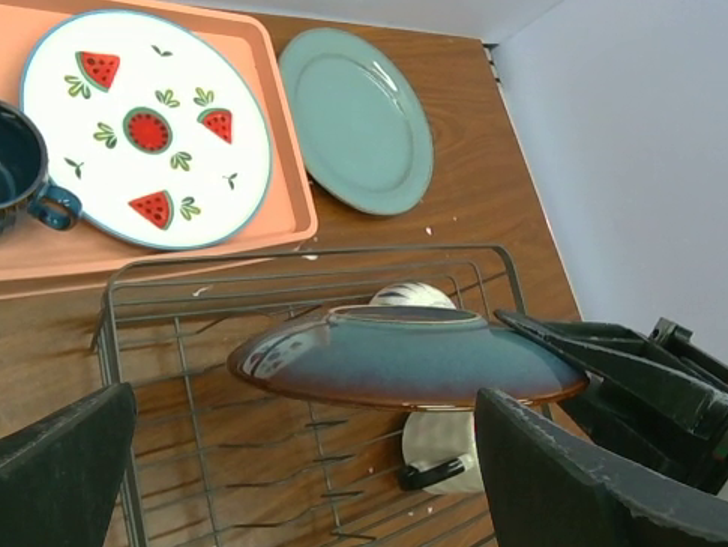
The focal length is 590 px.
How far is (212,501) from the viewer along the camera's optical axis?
1.454ft

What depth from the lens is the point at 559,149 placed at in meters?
0.917

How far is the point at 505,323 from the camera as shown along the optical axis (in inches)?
13.29

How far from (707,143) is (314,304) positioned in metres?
0.570

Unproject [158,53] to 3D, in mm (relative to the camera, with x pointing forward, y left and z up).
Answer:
(488, 173, 185)

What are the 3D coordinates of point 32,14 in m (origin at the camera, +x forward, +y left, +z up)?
(0.436, 0.253, 0.197)

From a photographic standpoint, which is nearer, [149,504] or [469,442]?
[149,504]

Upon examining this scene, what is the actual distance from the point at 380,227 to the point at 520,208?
0.938 feet

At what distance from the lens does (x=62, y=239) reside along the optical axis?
1.337ft

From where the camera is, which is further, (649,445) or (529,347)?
(529,347)

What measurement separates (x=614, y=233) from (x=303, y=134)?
521 millimetres

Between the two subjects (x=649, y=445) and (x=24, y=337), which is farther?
(x=24, y=337)

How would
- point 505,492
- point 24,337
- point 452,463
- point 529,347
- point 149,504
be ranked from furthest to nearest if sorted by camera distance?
point 452,463 → point 149,504 → point 24,337 → point 529,347 → point 505,492

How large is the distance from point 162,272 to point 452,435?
0.919 ft

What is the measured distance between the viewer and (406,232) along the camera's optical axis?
674 millimetres

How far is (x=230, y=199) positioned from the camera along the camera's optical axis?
0.496 metres

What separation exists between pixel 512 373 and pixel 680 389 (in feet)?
0.243

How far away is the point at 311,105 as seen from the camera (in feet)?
2.024

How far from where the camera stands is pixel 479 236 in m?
0.765

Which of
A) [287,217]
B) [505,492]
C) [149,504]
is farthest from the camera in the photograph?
[287,217]

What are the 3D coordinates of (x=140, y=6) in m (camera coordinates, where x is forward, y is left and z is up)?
(0.482, 0.186, 0.221)

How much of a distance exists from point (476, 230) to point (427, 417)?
1.003ft

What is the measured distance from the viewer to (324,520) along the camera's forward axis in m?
0.503
